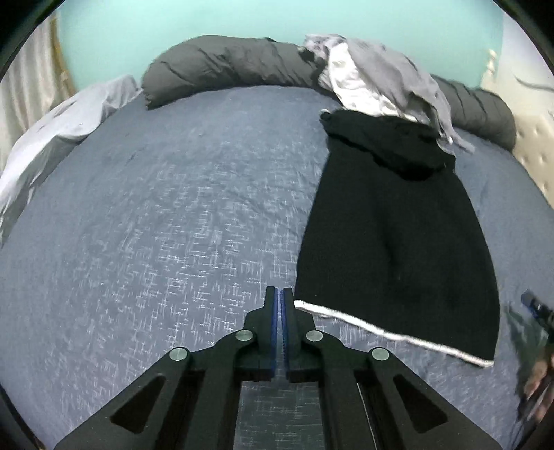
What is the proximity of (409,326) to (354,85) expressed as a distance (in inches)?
24.88

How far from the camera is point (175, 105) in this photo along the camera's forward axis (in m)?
0.558

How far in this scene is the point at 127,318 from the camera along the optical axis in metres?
0.179

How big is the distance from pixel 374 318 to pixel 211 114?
1.884 ft

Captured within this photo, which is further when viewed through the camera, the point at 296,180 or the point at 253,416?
the point at 296,180

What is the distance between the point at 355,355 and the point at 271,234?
0.200 metres

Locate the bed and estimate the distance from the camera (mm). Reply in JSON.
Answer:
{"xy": [156, 208], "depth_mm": 275}

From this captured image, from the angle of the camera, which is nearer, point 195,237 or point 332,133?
point 195,237

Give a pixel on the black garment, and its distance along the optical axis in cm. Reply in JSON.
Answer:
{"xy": [398, 225], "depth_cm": 24.9}

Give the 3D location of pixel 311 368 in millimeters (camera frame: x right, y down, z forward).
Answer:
(11, 43, 60)

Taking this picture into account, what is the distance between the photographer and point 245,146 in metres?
0.376

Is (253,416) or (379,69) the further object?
(379,69)

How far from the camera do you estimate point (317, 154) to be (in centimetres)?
36.1

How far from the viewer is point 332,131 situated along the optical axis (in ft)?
1.150

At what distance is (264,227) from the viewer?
10.26 inches

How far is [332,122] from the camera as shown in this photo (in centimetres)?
35.2

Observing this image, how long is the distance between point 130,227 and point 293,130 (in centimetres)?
36.6

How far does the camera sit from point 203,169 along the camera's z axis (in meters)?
0.331

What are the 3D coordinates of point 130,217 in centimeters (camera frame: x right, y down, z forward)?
(-22.0, -2.9, 26.3)
